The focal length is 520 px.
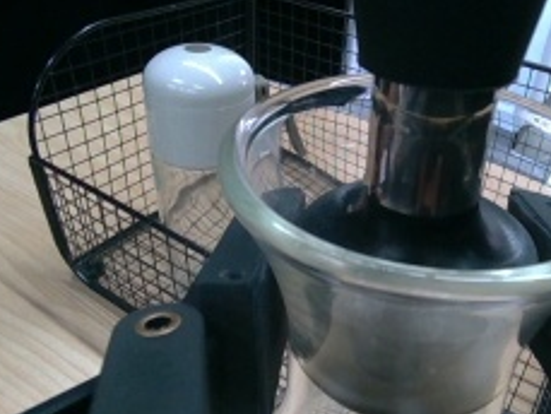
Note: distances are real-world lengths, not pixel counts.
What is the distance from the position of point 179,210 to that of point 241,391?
0.771 ft

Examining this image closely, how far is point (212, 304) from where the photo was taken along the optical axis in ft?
0.240

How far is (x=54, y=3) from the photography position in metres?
1.302

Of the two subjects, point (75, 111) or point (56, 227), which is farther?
point (75, 111)

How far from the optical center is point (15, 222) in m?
0.445

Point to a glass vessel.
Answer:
(427, 311)

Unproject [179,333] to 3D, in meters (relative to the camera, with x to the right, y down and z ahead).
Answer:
(-0.012, 0.016, 0.067)

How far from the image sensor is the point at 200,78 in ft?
0.878

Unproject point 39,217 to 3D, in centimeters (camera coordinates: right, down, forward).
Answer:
(-18.5, 0.9, 45.1)

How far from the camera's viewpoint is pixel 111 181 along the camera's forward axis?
1.600ft

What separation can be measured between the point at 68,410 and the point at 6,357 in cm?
31.3

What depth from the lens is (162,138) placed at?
28.4 cm

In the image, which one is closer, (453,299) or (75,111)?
(453,299)

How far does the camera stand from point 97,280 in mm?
387

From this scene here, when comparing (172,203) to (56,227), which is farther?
(56,227)

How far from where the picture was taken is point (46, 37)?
1.321m

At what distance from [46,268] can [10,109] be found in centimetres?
106.4

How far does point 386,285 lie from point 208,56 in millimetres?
241
